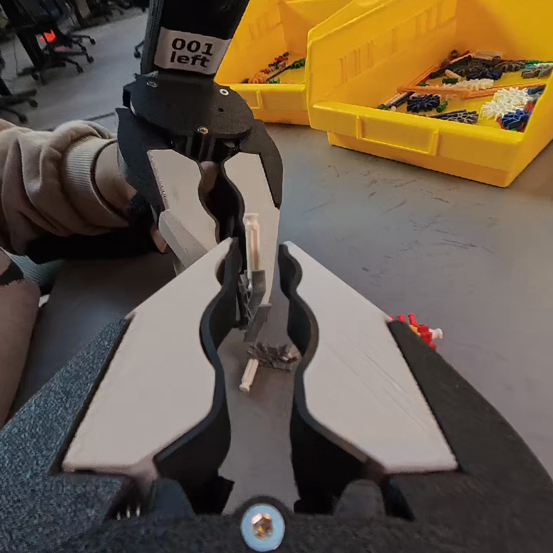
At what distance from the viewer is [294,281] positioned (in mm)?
117

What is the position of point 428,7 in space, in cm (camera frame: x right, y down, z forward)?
(17.8, -31.7, 46.5)

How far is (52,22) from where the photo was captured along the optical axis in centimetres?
392.3

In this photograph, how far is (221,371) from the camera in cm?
8.2

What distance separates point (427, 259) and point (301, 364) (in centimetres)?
22.3

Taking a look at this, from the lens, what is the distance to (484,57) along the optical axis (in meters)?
0.505

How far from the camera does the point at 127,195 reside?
0.271 meters

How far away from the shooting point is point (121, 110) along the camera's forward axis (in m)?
0.207

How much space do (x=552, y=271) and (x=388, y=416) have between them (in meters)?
0.242

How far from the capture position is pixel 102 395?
0.074 metres

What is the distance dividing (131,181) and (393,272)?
18.6cm

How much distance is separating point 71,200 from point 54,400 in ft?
0.875

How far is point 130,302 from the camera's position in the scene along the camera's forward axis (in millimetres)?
299

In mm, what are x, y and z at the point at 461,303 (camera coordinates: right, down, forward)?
(118, 18, 248)

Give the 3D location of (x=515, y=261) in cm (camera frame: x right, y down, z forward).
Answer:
(16.2, -1.0, 26.6)

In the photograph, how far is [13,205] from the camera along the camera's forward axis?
0.311 m
